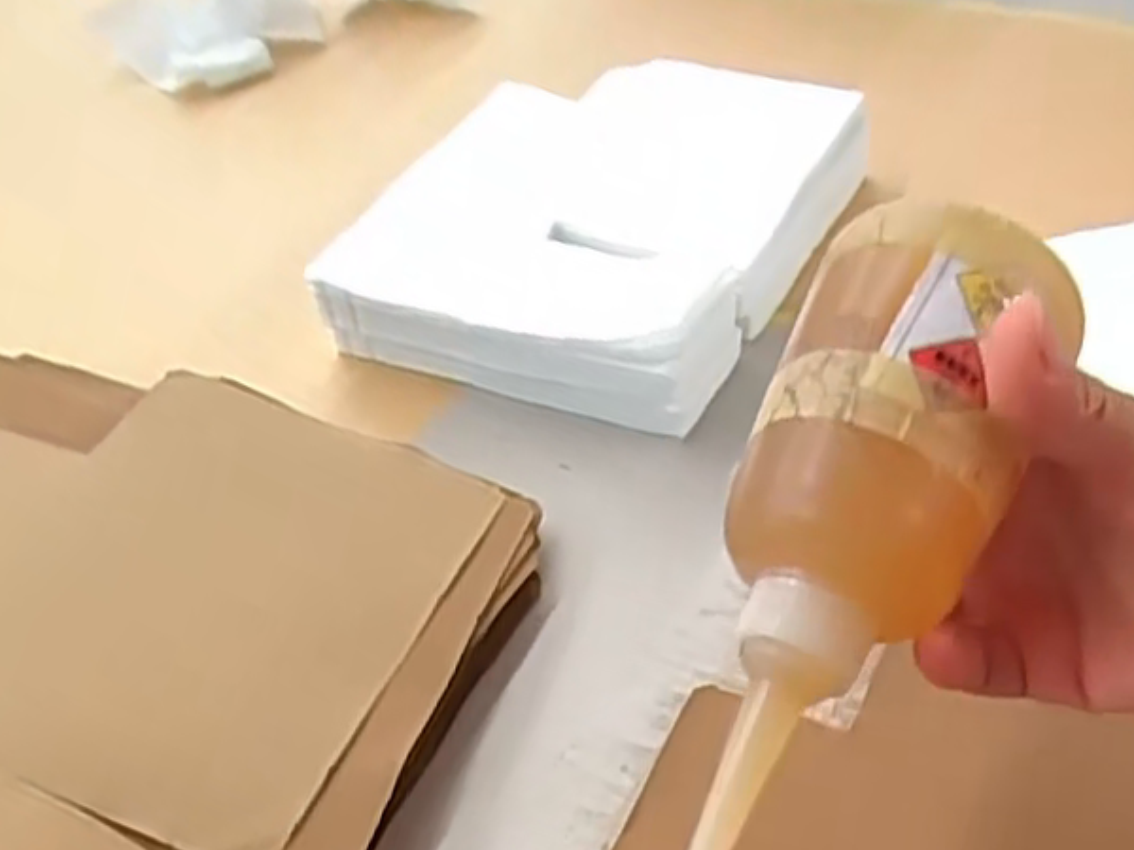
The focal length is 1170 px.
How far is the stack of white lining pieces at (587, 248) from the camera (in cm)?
54.9
